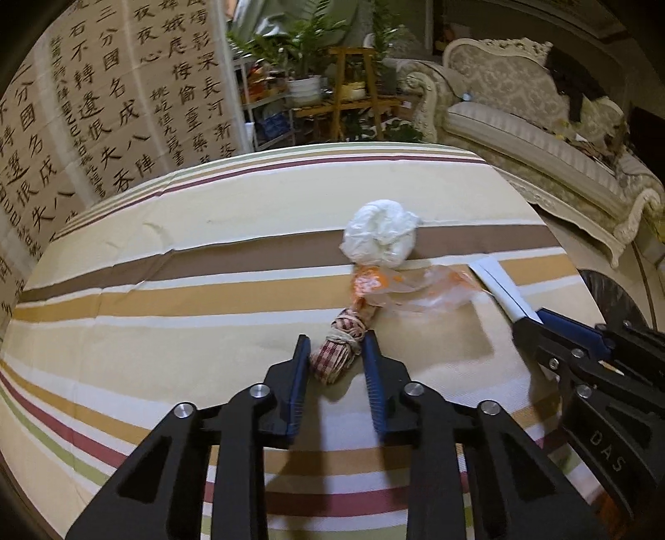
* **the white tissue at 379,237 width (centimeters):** 3.8
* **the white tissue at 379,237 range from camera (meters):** 0.132
